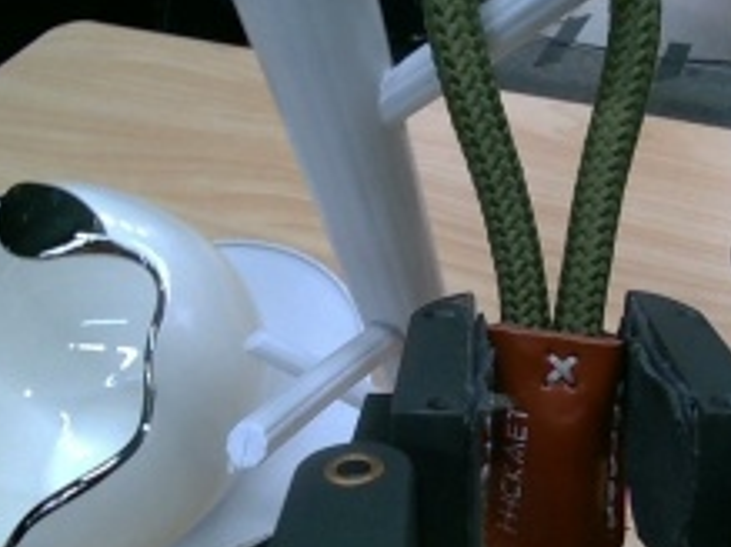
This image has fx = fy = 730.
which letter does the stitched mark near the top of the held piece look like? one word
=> X
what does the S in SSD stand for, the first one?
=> Solid
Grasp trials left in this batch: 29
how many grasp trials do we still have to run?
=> 29 trials
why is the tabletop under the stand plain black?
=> It isn't, it's light wood grain
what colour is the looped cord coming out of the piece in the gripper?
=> Olive green
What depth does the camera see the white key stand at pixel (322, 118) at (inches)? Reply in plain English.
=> Roughly 4.5 in.
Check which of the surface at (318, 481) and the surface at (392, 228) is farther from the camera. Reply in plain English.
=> The more distant is the surface at (392, 228).
